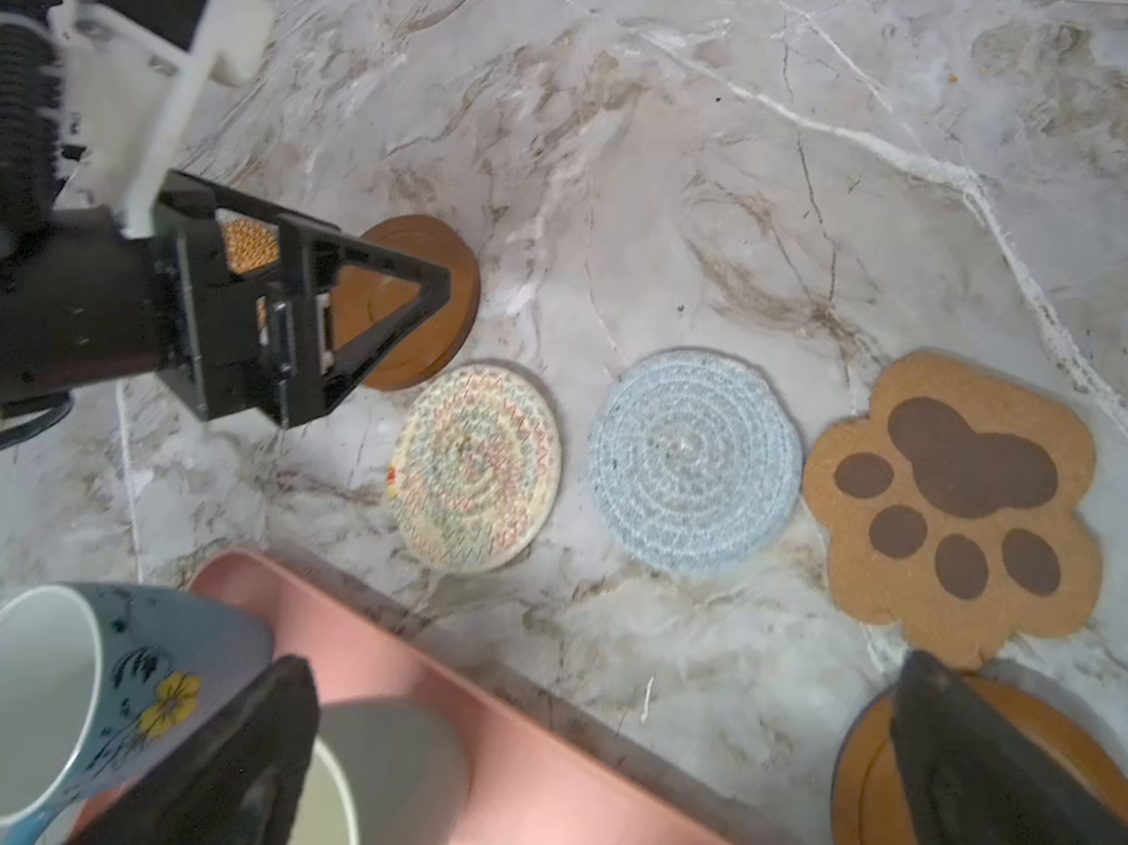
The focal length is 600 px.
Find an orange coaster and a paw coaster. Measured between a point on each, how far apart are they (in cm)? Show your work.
Orange coaster: at (874, 834), depth ~ 23.3 cm
Paw coaster: at (945, 485), depth ~ 26.5 cm
Gap across the image ~ 12.9 cm
Depth gap = 26.5 - 23.3 = 3.2 cm
Straight-line distance = sqrt(gap across the image**2 + depth gap**2) = sqrt(12.9**2 + 3.2**2) = 13.3 cm
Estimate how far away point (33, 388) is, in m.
0.185
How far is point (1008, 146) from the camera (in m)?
0.310
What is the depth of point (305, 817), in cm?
27.7
